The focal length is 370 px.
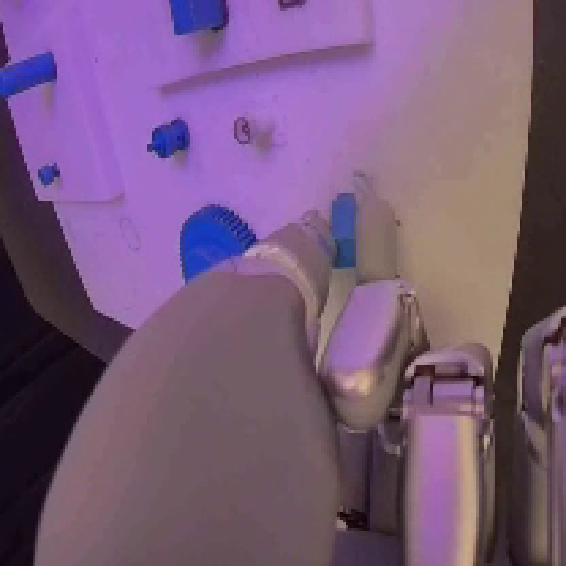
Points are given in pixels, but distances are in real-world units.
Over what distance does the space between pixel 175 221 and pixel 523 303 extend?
201 mm

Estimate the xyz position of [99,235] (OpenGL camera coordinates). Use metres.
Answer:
(-0.163, 0.035, -0.307)

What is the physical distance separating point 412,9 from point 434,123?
0.034 meters

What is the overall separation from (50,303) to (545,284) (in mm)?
631

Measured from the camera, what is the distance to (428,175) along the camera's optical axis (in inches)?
5.26

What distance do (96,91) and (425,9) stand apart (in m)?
0.203

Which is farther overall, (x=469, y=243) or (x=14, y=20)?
(x=14, y=20)

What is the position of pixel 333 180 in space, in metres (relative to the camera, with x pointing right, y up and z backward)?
(0.022, 0.036, -0.159)

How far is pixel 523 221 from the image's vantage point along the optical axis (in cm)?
12.1

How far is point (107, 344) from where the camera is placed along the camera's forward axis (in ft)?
1.429

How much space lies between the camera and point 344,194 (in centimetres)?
15.1

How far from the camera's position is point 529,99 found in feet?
0.334

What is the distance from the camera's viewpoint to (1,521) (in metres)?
0.603

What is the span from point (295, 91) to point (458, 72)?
0.217 feet

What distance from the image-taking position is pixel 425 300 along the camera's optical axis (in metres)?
0.160

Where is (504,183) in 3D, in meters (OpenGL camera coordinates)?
(0.080, 0.030, -0.119)

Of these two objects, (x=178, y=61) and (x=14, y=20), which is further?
(x=14, y=20)

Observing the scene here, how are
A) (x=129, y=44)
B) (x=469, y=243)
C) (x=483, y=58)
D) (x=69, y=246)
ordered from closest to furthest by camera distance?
(x=483, y=58)
(x=469, y=243)
(x=129, y=44)
(x=69, y=246)

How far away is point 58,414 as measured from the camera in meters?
0.827

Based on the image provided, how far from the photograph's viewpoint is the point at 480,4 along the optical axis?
0.096m

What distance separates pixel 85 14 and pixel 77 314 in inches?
13.83

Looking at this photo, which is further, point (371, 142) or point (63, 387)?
point (63, 387)

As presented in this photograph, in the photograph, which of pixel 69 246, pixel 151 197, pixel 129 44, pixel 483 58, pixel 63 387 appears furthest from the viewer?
pixel 63 387
